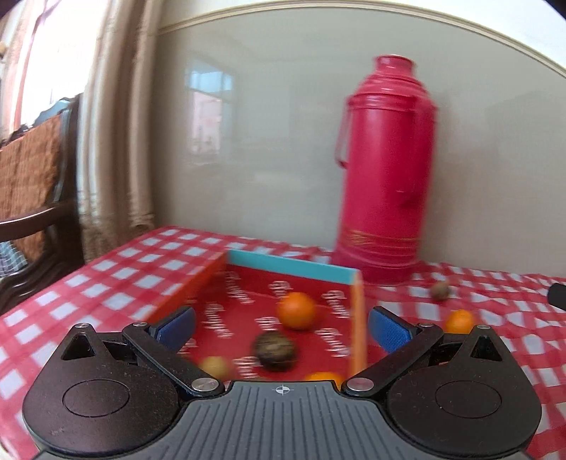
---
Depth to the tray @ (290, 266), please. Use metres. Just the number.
0.32

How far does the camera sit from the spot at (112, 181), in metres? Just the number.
0.52

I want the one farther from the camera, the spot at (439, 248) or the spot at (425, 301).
spot at (439, 248)

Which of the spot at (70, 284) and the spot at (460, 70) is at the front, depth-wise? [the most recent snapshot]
spot at (70, 284)

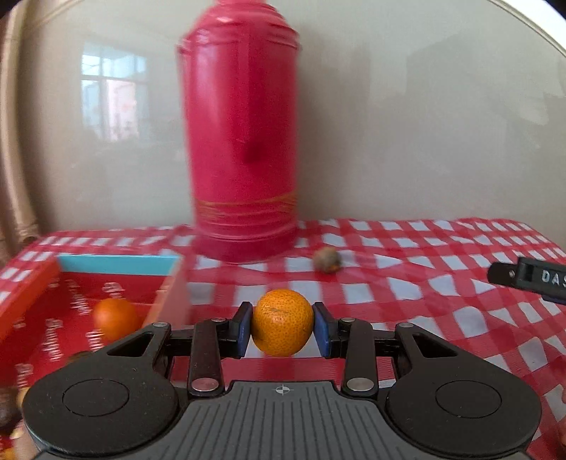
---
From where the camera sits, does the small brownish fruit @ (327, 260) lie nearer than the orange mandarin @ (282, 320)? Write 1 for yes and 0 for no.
0

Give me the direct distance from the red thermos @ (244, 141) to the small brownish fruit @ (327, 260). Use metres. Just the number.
0.16

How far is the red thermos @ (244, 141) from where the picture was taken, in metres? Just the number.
0.25

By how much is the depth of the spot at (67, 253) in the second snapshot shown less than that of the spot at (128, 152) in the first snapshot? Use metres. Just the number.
0.19

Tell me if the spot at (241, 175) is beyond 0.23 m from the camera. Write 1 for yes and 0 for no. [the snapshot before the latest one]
1

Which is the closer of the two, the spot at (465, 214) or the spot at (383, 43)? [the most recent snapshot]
spot at (383, 43)

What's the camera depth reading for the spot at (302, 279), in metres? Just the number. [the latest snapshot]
0.29

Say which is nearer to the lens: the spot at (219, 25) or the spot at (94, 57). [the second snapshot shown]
spot at (219, 25)

